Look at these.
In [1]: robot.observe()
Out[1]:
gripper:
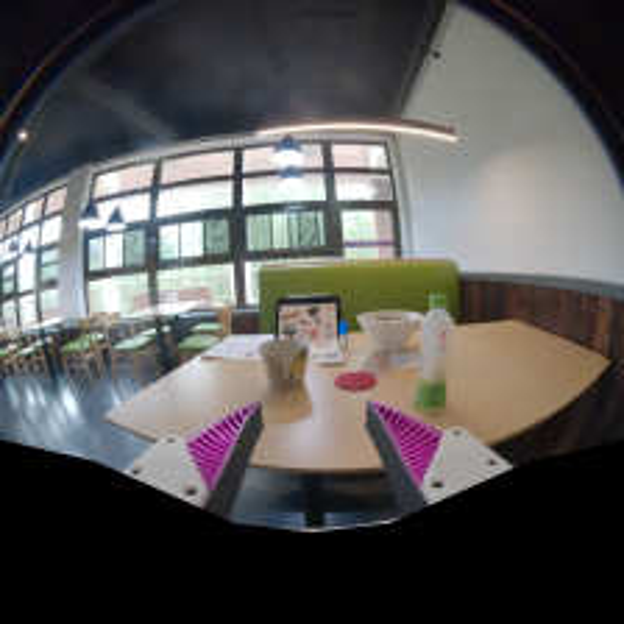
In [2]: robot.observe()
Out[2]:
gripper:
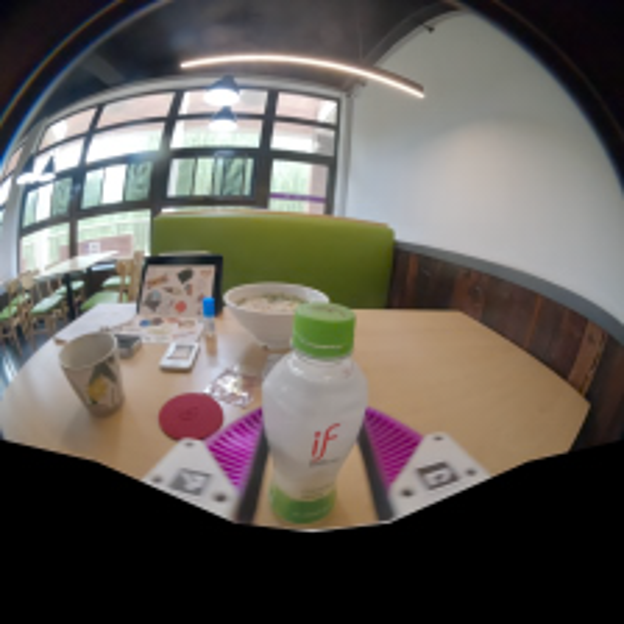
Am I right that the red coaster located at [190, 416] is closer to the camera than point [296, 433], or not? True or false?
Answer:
False
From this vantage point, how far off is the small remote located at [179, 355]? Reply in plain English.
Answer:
Approximately 386 millimeters.
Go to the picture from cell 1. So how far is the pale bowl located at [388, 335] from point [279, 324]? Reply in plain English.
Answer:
Just about 419 millimeters.
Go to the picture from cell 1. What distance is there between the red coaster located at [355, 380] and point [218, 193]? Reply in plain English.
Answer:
They're about 3479 millimeters apart.
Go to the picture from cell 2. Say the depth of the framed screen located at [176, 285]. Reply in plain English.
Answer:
578 millimeters.
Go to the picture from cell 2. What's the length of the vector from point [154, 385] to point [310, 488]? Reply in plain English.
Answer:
~294 millimeters
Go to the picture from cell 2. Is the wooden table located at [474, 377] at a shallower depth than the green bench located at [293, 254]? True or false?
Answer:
True
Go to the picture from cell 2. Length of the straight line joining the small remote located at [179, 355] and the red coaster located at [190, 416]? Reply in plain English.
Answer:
Looks like 162 millimeters.
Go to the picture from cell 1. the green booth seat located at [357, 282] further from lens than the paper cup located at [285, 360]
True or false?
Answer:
True
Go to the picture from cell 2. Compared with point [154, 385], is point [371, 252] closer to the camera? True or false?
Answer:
False
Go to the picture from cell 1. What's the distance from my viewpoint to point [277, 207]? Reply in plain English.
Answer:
It's roughly 3185 millimeters from the lens.
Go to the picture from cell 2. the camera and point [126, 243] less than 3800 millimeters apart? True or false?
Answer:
True
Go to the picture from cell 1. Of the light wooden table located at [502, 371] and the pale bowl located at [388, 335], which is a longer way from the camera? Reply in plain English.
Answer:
The pale bowl is more distant.
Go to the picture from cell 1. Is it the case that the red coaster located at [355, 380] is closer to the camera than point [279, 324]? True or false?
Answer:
True
